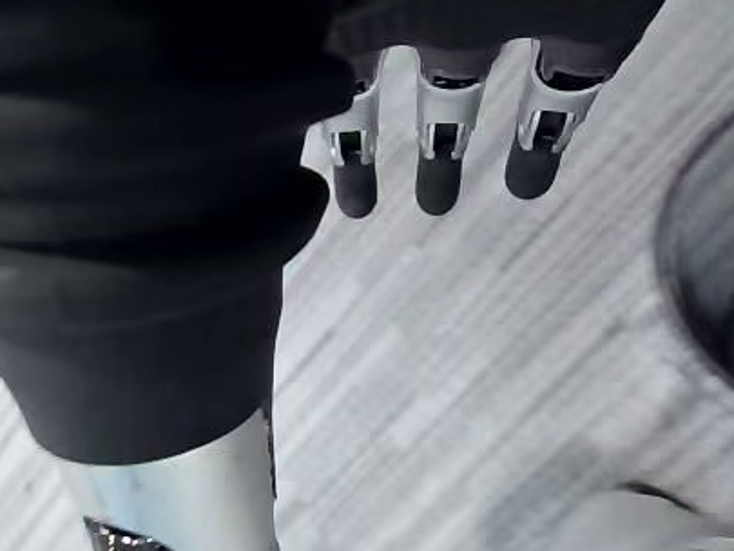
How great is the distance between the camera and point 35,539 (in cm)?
114.9

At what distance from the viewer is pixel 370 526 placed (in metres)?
0.692

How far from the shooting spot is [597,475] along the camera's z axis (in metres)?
0.569

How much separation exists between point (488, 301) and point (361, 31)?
655mm

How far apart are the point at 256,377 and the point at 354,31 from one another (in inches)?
1.81

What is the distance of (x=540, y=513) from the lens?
23.05 inches

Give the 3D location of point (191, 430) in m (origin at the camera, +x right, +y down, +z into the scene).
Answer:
(-0.023, 0.020, 0.069)

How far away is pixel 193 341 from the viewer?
0.061m

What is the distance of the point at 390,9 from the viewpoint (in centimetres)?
6.8

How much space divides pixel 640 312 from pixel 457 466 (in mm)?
272

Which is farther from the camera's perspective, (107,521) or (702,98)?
(702,98)

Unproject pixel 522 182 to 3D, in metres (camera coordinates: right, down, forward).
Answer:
(0.050, -0.030, 0.181)

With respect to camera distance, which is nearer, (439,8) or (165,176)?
(165,176)

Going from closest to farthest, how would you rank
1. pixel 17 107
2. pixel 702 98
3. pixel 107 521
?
pixel 17 107 < pixel 107 521 < pixel 702 98

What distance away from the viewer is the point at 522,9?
7.4 centimetres

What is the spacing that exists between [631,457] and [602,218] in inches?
10.69

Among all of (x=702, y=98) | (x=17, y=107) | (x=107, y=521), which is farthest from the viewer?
(x=702, y=98)

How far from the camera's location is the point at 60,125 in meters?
0.043

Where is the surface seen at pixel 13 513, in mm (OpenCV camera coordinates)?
(-835, 562, 1235)

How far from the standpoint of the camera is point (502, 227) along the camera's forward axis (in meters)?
0.726

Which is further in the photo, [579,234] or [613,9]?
[579,234]

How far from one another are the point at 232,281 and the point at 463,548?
65.6 cm

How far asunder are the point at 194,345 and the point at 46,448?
27 mm
